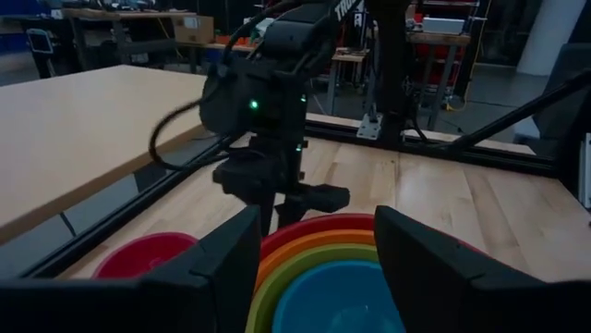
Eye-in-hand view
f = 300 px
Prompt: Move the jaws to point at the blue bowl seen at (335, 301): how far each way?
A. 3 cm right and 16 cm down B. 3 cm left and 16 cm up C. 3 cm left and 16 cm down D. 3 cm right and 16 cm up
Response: A

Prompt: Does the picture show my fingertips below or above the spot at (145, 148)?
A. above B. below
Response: B

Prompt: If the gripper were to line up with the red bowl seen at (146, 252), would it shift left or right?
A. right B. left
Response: B

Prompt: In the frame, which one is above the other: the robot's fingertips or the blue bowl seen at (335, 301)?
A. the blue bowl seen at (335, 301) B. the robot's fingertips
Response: B

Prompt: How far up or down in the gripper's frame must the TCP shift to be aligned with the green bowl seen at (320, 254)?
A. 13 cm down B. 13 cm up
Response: A

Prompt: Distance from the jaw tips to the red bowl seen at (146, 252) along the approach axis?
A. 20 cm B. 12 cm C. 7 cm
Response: A

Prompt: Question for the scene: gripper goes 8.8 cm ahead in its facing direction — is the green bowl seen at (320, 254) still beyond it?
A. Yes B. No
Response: A

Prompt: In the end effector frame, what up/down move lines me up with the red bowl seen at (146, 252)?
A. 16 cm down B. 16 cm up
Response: A

